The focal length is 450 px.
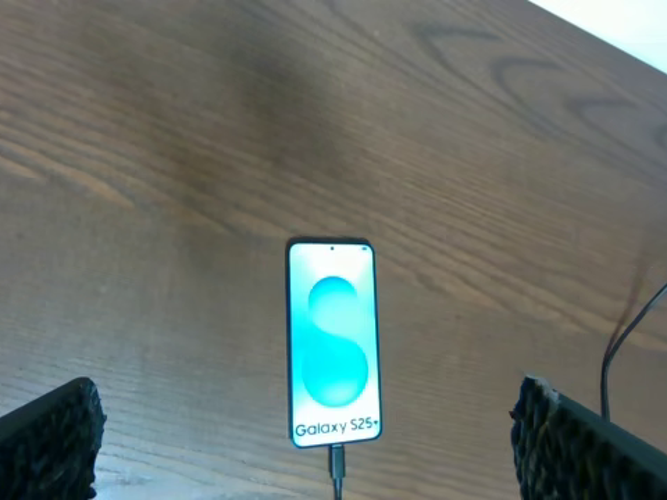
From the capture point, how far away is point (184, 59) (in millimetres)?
356

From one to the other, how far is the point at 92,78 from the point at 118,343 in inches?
7.76

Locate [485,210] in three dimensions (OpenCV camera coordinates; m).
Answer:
(0.146, -0.038, 0.441)

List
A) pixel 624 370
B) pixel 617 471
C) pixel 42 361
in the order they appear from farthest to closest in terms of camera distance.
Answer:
pixel 624 370 > pixel 42 361 > pixel 617 471

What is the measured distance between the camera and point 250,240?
35.3 cm

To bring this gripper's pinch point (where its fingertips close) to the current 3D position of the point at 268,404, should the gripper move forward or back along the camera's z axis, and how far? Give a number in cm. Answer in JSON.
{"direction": "forward", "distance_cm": 24.4}

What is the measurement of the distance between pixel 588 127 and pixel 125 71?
1.564ft

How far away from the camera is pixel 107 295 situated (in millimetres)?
310

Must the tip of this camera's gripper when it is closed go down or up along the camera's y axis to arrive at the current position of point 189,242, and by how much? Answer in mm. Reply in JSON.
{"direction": "up", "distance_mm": 40}

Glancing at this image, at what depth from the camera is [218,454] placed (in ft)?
1.05

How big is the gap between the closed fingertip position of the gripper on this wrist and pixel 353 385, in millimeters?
273

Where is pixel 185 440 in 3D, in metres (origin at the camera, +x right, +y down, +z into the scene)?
(-0.105, 0.135, 0.314)

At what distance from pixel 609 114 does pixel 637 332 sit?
0.25m

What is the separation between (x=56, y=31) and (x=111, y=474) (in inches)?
12.58

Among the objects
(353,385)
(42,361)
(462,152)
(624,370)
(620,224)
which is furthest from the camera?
(620,224)

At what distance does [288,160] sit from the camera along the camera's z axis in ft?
1.23

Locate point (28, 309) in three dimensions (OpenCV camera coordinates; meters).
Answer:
(-0.204, 0.039, 0.291)

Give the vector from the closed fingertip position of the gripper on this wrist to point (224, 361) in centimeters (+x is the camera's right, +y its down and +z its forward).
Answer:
(-7.7, 4.9, 23.7)

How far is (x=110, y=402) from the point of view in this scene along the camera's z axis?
0.30 m

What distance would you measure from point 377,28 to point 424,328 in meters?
0.28

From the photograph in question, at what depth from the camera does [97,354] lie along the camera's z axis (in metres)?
0.30

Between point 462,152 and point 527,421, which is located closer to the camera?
point 527,421

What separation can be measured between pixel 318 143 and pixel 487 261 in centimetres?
19.3

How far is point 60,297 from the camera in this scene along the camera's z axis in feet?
0.98

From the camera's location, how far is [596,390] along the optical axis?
0.46 metres

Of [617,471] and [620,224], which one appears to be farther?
[620,224]

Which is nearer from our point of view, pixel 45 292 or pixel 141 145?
pixel 45 292
